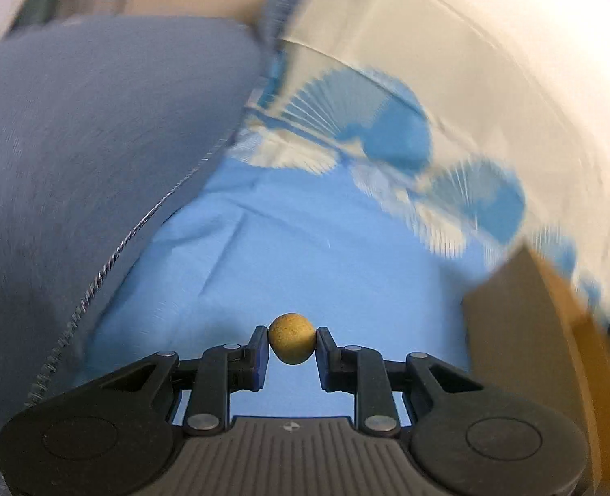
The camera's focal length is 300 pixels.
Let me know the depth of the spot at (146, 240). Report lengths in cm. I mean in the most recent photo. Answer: Approx. 23.0 cm.
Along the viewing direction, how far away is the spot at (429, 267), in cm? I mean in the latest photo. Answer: Approx. 41.6 cm.
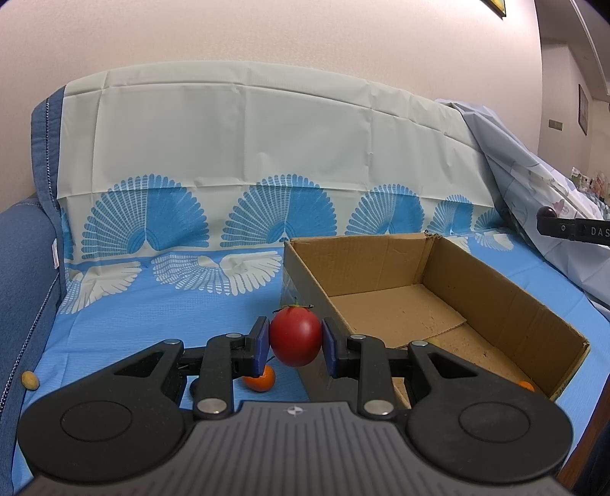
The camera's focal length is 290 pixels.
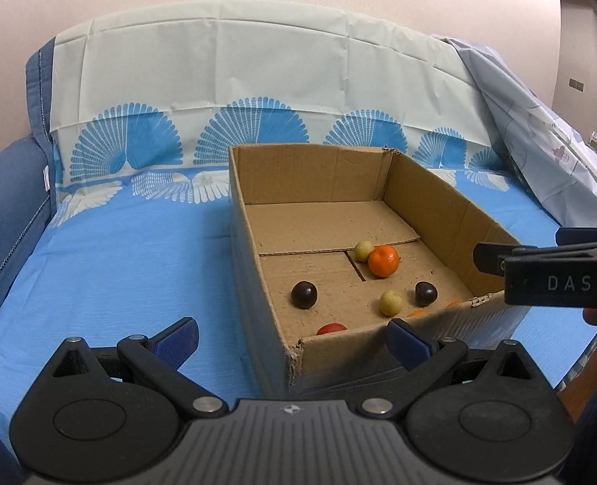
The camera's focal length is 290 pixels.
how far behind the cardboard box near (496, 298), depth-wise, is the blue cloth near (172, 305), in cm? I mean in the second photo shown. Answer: Approx. 7.5 cm.
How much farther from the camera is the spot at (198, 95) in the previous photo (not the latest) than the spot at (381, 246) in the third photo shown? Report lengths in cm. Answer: 13.8 cm.
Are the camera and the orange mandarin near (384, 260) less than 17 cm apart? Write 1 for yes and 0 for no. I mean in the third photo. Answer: 0
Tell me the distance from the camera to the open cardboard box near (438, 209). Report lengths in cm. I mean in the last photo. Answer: Approx. 38.8 cm.
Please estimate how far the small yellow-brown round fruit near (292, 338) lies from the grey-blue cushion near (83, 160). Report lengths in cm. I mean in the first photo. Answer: Approx. 13.2 cm.
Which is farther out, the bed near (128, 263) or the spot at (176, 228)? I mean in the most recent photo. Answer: The spot at (176, 228).
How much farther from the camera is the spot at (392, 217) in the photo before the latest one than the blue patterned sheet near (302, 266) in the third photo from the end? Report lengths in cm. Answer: 43.4 cm.
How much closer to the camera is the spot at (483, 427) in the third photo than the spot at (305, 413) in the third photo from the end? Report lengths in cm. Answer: 15.8 cm.
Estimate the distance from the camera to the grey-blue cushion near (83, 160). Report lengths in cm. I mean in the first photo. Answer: Approx. 11.1 cm.
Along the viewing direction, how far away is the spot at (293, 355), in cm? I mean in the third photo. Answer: Approx. 13.5 cm.
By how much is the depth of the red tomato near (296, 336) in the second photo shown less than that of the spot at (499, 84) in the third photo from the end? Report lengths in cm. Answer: 28.9 cm.
